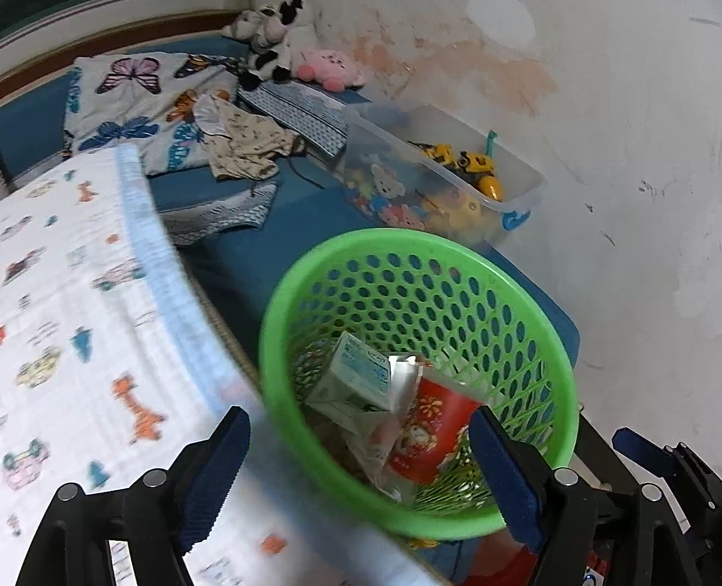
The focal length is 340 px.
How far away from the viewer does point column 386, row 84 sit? 35.6 inches
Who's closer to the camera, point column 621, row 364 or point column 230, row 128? point column 621, row 364
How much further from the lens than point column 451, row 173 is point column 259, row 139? 12.2 inches
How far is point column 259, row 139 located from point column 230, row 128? 4.0 inches
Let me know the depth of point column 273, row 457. 6.8 inches
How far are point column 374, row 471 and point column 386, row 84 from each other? 40.7 inches
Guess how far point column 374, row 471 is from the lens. 11.4 inches
